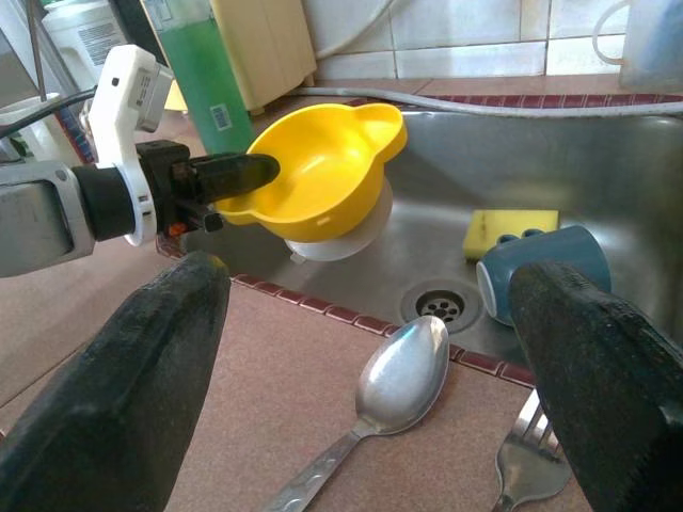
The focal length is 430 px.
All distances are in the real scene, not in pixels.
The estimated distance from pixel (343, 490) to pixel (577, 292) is 0.130 meters.
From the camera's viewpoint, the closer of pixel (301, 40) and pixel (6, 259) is pixel (6, 259).
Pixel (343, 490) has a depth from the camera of 0.166 meters.
